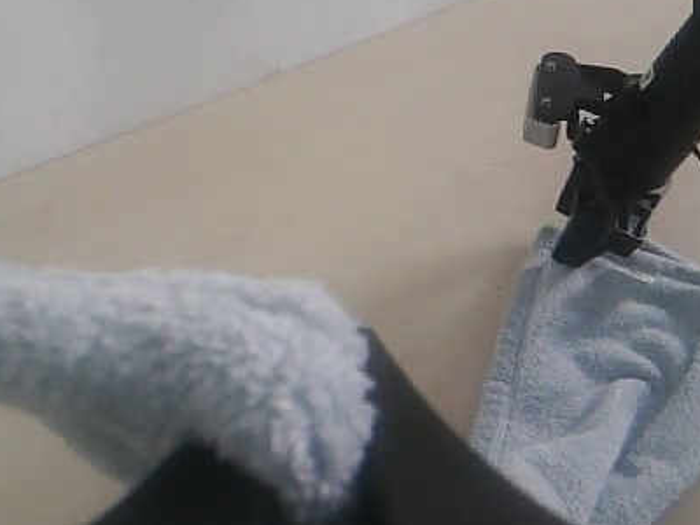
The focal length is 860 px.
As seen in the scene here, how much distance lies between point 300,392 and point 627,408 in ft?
1.694

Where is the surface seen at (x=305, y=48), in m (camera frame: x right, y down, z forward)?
(-0.046, -0.221, 0.873)

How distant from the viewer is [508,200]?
2.418 feet

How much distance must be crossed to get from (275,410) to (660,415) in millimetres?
540

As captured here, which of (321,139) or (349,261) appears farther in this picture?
(321,139)

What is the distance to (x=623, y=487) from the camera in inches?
21.45

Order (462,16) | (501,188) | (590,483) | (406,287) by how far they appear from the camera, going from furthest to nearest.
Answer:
(462,16) → (501,188) → (406,287) → (590,483)

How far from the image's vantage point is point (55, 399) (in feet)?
0.340

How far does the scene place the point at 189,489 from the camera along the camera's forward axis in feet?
0.251

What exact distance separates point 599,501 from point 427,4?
1.891ft

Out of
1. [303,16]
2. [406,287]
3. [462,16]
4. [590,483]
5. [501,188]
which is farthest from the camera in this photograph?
[462,16]

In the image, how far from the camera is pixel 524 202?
0.735 metres

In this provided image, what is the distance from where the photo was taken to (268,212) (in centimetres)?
73.9

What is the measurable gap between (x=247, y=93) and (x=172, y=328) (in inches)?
30.61

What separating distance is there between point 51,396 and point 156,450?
1.4 cm

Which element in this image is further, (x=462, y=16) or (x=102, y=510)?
(x=462, y=16)

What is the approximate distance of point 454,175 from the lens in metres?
0.760

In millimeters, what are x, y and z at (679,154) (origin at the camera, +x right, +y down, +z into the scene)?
(207, -68, 552)

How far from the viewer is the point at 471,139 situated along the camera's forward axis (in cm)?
79.1

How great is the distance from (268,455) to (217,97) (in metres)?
0.800

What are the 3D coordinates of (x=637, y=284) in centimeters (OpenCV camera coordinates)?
(21.1, 1.5, 64.8)

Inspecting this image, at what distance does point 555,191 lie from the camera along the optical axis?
0.741m

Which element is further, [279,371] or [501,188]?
[501,188]
